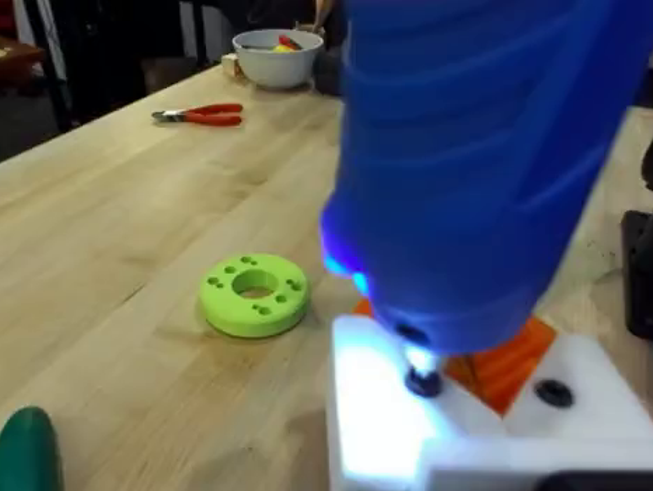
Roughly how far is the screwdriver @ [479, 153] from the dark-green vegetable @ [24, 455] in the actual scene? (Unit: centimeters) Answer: Around 29.6 centimeters
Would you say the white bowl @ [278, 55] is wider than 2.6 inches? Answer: Yep
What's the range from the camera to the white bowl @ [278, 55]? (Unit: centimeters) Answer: Around 80.0 centimeters
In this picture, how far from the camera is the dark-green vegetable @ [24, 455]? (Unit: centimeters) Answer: Around 28.1 centimeters
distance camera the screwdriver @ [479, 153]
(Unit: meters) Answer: Around 0.090 meters
